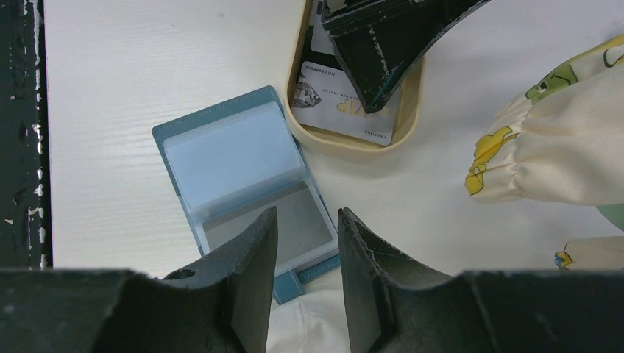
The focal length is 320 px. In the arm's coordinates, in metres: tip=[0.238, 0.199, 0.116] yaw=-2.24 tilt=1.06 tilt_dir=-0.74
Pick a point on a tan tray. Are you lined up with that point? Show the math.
Tan tray: at (334, 143)
Where the gripper would land if lowered vertically: (293, 220)
Offset right in the picture ≈ 0.032 m
Offset up in the picture ≈ 0.060 m
Picture right, in the arm's axes = (cos(yaw), sin(yaw)) = (cos(-2.24), sin(-2.24)) = (-0.620, -0.784)
Picture up, in the arm's axes = (-sin(yaw), cos(yaw)) = (0.784, -0.620)
Move = offset right · picture right + offset up · picture up = 0.032 · (-0.620, -0.784) + 0.060 · (0.784, -0.620) = (0.027, -0.062) m
Target = tip + move = (0.238, 0.199) + (0.027, -0.062) = (0.265, 0.137) m
Length of the move = √(0.027² + (-0.062)²) = 0.068 m
Lined up (within 0.02 m)? 0.068 ≥ 0.02, so no
